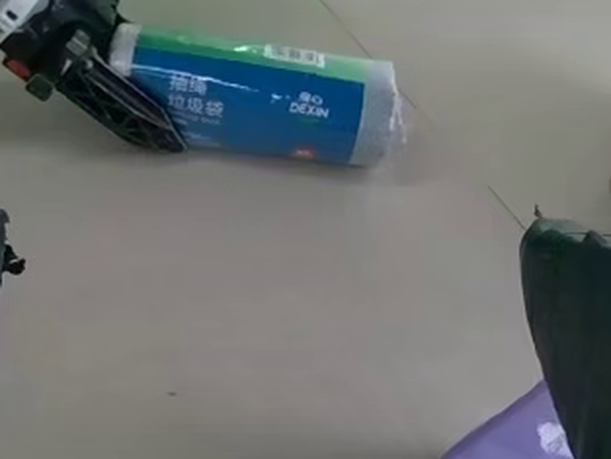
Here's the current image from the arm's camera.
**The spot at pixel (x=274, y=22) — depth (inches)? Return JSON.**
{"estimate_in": 20.6}

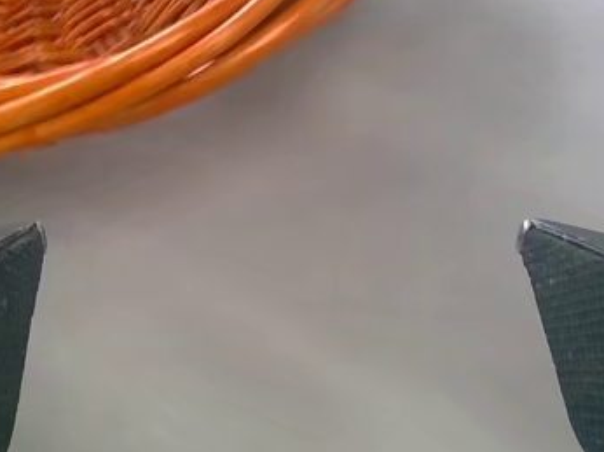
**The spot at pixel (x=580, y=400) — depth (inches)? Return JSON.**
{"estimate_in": 3.6}

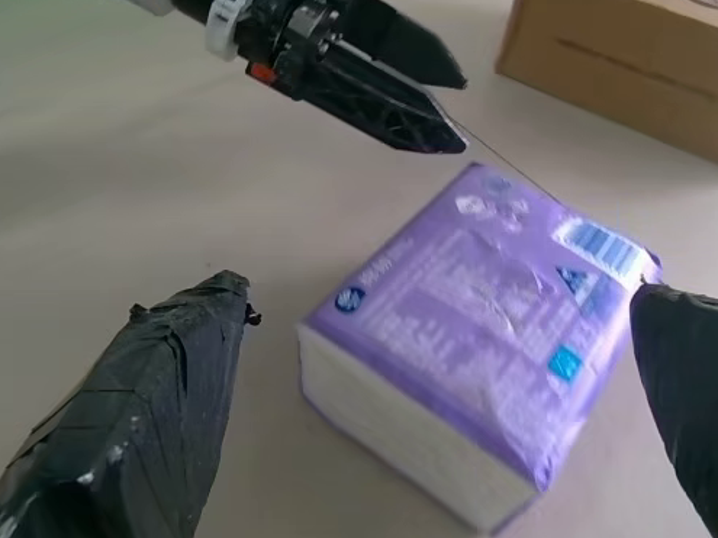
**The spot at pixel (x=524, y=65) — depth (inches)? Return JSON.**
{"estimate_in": 16.3}

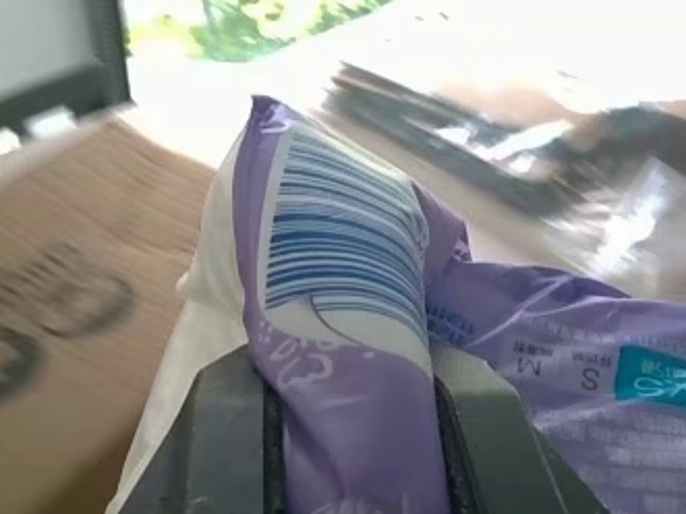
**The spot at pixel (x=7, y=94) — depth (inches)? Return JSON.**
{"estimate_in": 24.3}

